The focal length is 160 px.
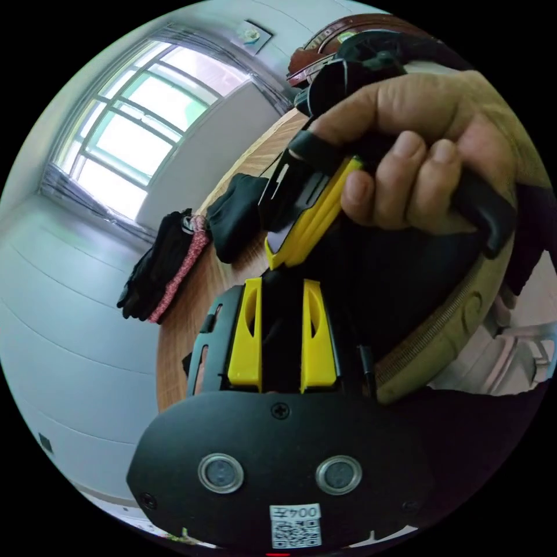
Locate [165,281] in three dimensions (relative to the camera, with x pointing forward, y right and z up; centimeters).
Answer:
(65.4, -53.3, 1.3)

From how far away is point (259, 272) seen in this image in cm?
37.4

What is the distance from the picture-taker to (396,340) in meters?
0.153

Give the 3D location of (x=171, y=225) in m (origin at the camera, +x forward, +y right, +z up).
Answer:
(0.559, -0.444, 0.236)

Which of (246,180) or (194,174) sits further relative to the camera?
(194,174)

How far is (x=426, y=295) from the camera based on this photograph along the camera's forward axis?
141 millimetres

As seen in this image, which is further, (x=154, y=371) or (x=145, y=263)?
(x=154, y=371)

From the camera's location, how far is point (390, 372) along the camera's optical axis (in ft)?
0.482

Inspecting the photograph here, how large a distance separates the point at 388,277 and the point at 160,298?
893mm

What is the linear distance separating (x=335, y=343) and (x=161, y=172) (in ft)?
8.491

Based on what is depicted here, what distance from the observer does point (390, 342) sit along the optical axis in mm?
156

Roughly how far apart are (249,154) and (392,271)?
1451 mm

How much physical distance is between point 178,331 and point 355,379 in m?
0.711

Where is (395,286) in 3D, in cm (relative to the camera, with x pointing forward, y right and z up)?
(16.6, 13.6, -0.3)

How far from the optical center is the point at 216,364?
0.065m

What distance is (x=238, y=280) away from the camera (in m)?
0.417

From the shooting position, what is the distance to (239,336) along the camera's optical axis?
0.255 feet

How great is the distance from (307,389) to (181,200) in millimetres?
2524

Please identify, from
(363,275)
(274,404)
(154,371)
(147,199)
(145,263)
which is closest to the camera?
(274,404)

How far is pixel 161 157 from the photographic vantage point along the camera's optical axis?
143.2cm

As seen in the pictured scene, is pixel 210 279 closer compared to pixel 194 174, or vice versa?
pixel 210 279

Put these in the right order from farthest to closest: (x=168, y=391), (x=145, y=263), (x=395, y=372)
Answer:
(x=145, y=263), (x=168, y=391), (x=395, y=372)

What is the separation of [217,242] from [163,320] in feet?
2.065
